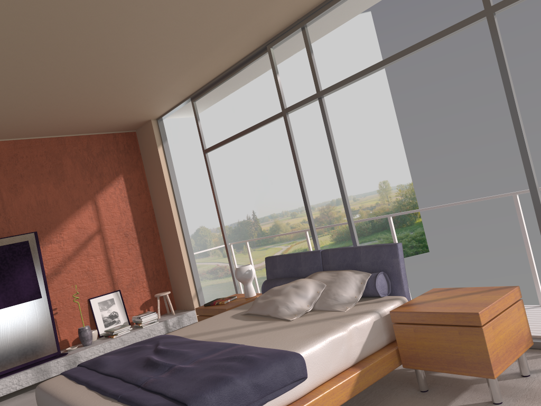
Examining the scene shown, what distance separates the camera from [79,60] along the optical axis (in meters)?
4.30

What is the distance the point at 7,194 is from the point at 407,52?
5.23 m

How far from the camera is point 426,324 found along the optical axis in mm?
2962

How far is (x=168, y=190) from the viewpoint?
6.94 metres

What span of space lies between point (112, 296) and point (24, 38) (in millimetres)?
4044

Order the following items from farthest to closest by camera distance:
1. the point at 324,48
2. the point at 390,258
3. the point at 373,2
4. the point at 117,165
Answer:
the point at 324,48, the point at 117,165, the point at 373,2, the point at 390,258

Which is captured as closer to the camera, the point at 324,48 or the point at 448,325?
the point at 448,325

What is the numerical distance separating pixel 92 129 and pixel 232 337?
4514 mm

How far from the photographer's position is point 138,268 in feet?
23.1

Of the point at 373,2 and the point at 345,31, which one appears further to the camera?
the point at 345,31

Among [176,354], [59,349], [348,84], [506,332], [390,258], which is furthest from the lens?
[59,349]

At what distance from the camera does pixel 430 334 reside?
293 cm

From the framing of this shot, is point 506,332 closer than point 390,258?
Yes

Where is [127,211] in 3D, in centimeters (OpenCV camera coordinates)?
(-216, 12, 709)

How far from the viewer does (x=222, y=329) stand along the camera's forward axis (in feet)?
12.4

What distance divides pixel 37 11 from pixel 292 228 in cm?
2087

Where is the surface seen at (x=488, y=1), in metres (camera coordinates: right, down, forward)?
(1.50, -1.38, 3.22)

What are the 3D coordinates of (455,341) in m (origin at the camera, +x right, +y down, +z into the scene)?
(1.11, 0.83, 2.81)

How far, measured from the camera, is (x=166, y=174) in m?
6.96

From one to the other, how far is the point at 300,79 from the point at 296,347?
2242 cm

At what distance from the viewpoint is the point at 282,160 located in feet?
78.4

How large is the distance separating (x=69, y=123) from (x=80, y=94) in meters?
1.17

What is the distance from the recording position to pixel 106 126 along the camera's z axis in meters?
6.76
